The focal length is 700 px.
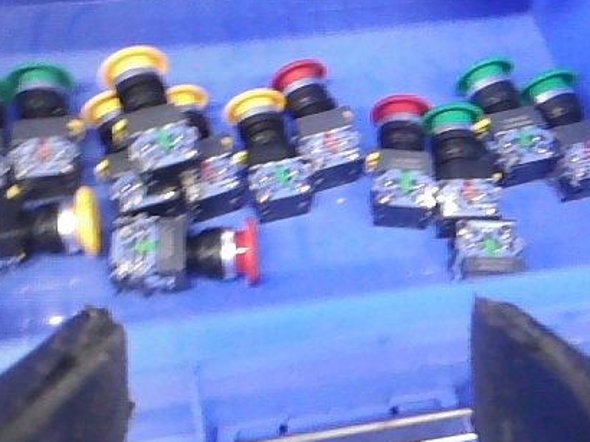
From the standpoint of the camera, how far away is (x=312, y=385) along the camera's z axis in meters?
0.297

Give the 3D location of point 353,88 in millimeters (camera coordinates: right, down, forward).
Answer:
(39, -88, 468)

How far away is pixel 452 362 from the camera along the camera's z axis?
311 millimetres

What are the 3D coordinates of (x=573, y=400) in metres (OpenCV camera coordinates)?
(0.032, 0.021, 0.083)

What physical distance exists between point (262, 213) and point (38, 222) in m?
0.121

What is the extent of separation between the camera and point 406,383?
1.082 feet

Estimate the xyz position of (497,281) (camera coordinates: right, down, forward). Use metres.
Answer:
(0.067, 0.020, 0.235)

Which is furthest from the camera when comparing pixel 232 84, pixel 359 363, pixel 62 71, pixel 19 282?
pixel 232 84

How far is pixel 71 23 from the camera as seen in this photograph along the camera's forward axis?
0.473 meters

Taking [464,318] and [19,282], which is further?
[19,282]

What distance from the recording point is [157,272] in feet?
1.201

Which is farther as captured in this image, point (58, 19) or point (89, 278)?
point (58, 19)

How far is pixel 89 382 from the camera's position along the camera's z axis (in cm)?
9.5

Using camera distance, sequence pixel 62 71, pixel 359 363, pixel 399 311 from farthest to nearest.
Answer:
1. pixel 62 71
2. pixel 359 363
3. pixel 399 311

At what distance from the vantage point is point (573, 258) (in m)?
0.419

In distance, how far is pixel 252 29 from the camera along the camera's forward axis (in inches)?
19.13

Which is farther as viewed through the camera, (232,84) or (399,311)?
(232,84)

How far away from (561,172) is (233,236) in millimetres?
201

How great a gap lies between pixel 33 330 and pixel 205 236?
0.101 metres

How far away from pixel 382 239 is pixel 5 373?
0.340 m

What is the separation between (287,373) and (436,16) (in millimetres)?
327

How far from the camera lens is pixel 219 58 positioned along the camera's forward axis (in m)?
0.472

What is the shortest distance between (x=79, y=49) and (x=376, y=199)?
22.3 cm
